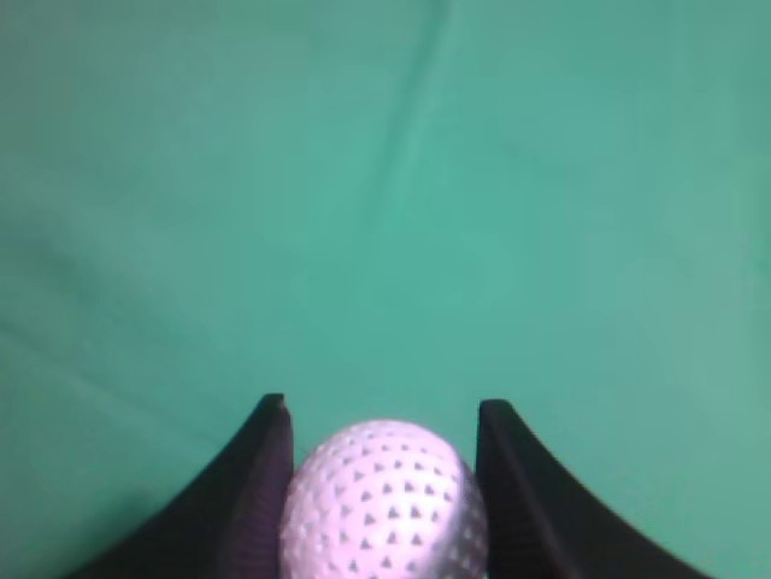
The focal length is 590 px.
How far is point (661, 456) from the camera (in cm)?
25.2
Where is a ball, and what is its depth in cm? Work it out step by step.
Position in the image: (383, 506)
Endpoints: (287, 499), (481, 499)
Apparent size = 481 - 287 = 194 px
Physical size ≈ 3.3 cm
Distance = focal length × physical size / apparent size = 590 × 3.3 / 194 = 10.0 cm
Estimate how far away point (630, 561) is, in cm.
6.7
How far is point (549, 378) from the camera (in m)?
0.270
